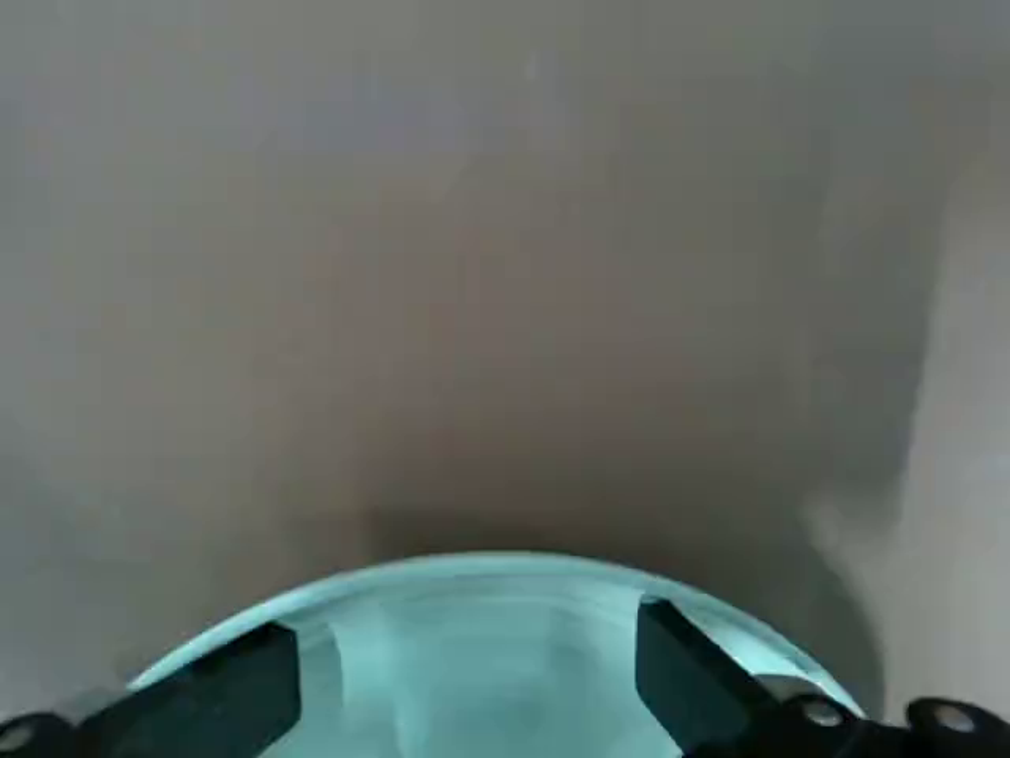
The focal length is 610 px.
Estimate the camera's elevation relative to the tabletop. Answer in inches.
About 4.8 inches.

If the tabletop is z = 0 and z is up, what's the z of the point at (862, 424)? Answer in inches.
About 0.0 inches.

